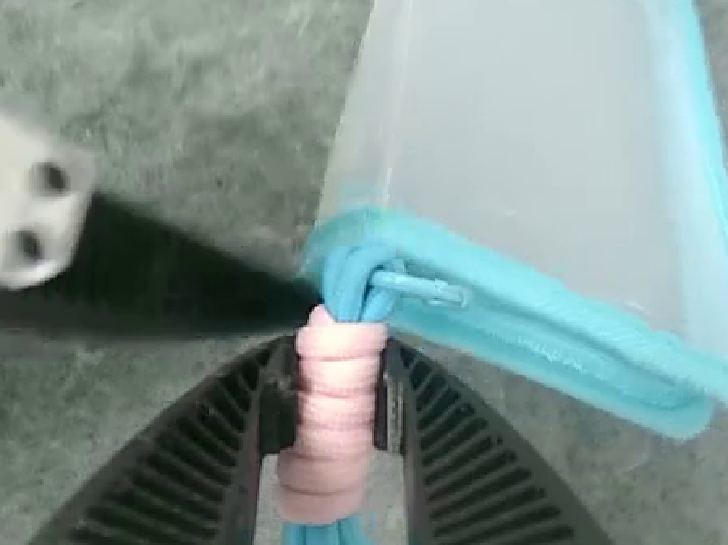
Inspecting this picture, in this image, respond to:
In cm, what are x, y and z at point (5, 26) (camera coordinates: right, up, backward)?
(-12.4, 8.5, -25.4)

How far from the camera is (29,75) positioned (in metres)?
0.253

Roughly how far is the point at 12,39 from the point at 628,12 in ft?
0.719

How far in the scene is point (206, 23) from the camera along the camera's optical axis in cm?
26.6

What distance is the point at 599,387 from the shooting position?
18.9cm

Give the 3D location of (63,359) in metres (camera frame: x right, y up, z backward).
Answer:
(-0.098, -0.028, -0.243)

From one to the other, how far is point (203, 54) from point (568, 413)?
18.8 cm

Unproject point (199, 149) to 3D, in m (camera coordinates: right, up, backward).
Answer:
(-0.058, 0.044, -0.259)

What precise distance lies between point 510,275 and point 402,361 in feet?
0.163

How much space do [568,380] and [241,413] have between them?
105 millimetres

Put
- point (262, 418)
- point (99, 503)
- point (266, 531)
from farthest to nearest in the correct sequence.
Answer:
point (266, 531) > point (262, 418) > point (99, 503)

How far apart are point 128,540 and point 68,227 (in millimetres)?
47

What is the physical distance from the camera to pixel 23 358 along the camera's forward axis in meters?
0.241

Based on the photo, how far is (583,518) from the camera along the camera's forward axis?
8.8cm

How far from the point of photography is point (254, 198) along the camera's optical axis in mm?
261

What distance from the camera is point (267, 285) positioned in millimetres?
135

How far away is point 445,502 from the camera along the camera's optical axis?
0.093m

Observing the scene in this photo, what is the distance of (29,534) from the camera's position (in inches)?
9.23

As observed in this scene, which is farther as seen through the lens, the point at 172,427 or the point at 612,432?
the point at 612,432

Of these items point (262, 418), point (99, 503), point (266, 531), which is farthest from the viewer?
point (266, 531)

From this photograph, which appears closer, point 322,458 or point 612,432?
point 322,458

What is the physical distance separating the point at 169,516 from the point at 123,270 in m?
0.043

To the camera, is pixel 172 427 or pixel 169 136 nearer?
pixel 172 427
